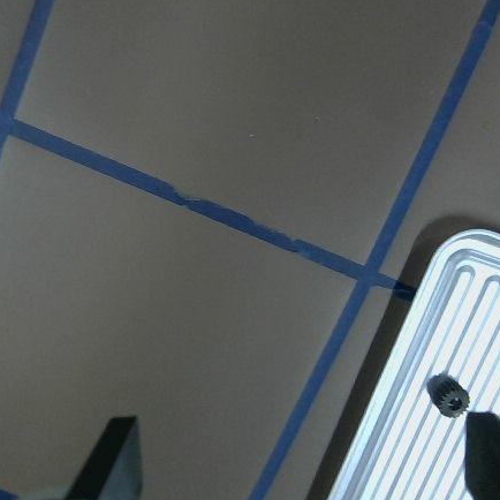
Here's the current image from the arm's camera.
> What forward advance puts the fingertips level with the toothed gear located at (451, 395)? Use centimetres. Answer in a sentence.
Ignoring sideways offset, the toothed gear located at (451, 395) is ahead of the fingertips along the approach axis by 18.1 cm.
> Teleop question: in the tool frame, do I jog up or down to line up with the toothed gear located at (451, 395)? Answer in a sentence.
In the gripper's frame, the vertical direction toward the toothed gear located at (451, 395) is down.
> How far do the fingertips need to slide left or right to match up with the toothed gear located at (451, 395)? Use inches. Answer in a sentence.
The off-center distance of the toothed gear located at (451, 395) from the gripper centerline is 4.4 in to the right.
